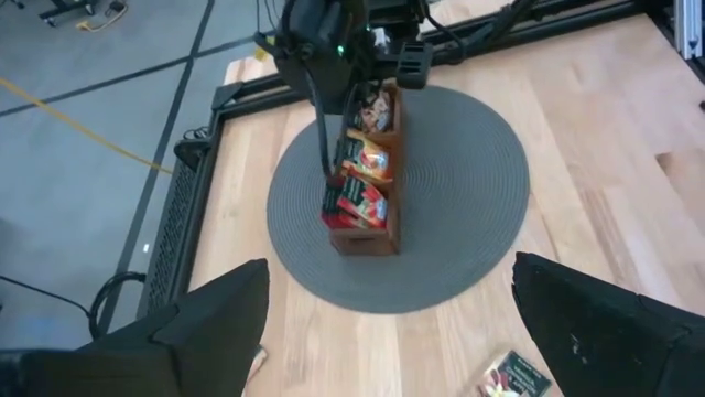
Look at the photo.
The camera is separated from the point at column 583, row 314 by 75 mm.
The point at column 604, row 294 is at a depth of 73 mm.
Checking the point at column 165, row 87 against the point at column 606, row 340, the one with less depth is the point at column 606, row 340.
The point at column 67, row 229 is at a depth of 2003 mm.
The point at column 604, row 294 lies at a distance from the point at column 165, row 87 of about 2899 mm.
